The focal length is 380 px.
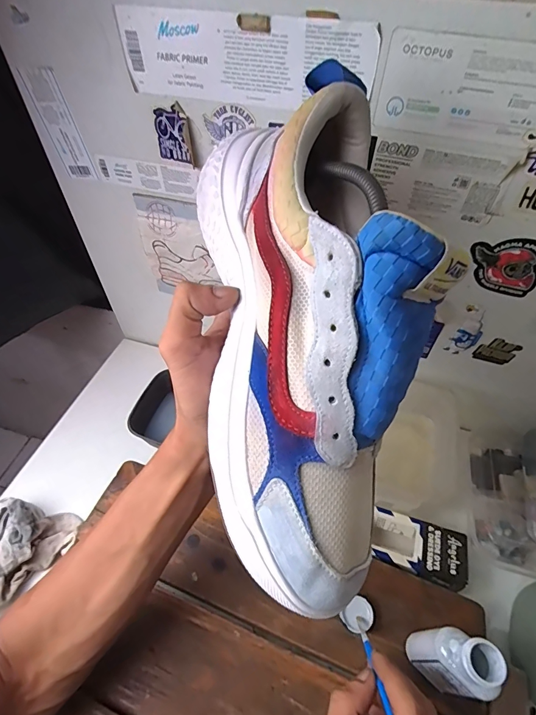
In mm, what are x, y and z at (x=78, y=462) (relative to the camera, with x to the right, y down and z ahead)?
(-269, 149, 535)

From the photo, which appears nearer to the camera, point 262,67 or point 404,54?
point 404,54

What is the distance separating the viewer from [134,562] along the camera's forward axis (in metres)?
0.269

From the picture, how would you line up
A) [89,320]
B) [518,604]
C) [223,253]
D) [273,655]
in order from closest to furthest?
1. [223,253]
2. [273,655]
3. [518,604]
4. [89,320]

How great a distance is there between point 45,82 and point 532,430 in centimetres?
66.2

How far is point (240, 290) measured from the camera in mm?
233

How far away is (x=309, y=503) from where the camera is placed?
0.618 feet

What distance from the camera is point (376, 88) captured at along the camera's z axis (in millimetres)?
279

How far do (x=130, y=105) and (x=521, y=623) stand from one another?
0.657 meters

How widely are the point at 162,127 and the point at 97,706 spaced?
1.691ft

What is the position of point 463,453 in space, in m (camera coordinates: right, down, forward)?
(0.253, 0.124, 0.488)

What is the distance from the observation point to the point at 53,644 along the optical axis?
0.894ft

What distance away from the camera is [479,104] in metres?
0.268

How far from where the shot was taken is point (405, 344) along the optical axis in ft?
0.562

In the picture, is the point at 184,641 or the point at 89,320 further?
the point at 89,320

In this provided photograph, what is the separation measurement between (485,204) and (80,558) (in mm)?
423

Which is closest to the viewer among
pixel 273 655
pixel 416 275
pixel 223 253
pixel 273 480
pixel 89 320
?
pixel 416 275

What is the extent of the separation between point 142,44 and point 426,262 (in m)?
0.317

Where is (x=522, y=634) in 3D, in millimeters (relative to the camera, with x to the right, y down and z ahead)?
(241, 262, 357)

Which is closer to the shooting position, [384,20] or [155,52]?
[384,20]

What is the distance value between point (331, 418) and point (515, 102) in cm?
26.1

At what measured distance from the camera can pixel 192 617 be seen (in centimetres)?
36.2

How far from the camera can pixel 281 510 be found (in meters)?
0.189
